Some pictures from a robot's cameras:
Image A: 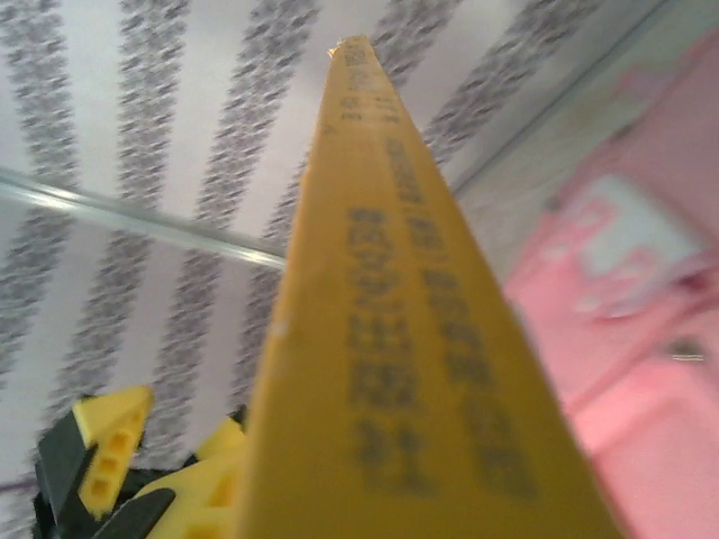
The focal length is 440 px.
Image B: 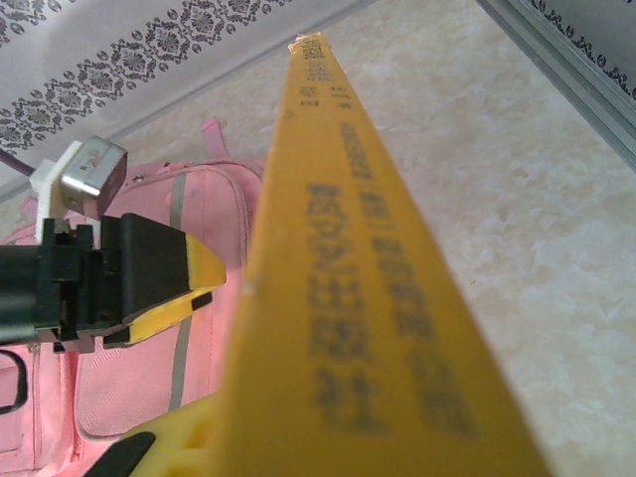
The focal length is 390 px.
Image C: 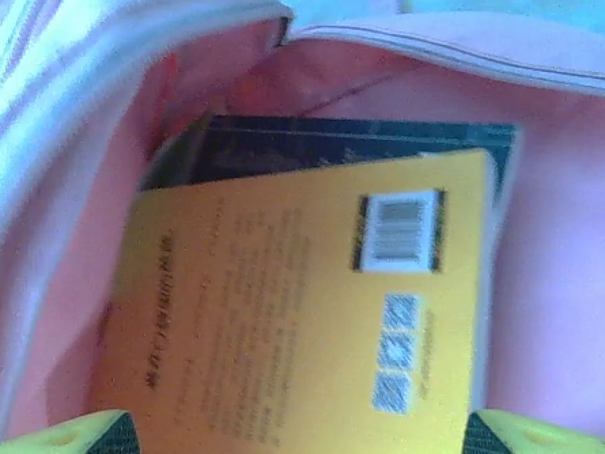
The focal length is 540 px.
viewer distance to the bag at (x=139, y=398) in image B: 28 centimeters
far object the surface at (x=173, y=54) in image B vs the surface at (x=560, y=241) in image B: the surface at (x=173, y=54) in image B
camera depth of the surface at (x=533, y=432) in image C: 8 centimeters
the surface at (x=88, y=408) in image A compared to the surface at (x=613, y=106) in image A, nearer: the surface at (x=88, y=408) in image A
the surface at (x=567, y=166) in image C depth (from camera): 27 centimeters
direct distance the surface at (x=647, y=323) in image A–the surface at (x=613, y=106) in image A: 32 centimeters
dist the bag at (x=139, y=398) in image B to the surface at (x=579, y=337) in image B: 34 centimeters
